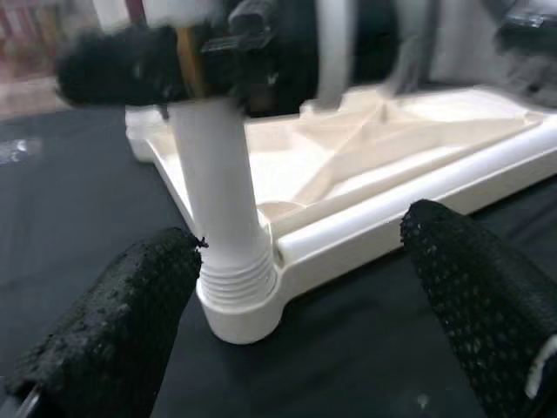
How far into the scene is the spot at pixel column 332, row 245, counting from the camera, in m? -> 0.250
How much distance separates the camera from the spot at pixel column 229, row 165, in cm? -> 17.3
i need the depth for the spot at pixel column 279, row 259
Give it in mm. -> 242
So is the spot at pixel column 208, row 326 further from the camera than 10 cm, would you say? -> yes
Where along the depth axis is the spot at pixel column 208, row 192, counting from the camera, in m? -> 0.180
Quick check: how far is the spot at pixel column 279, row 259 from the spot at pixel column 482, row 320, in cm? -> 17.9
